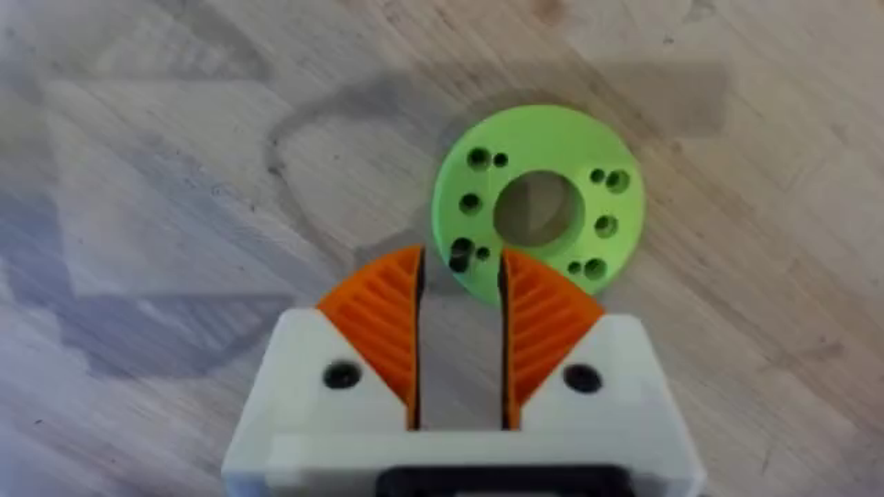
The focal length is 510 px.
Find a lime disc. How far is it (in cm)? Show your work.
Location: (544, 138)
Opposite edges: (431, 210), (643, 192)
Apparent size = sqrt((643 - 431)^2 + (210 - 192)^2) = 213 px
True size ≈ 8.6 cm
Distance = focal length * true size / apparent size = 510 * 8.6 / 213 = 20.6 cm
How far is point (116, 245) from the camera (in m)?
0.23
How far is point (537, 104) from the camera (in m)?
0.21
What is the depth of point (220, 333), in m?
0.24
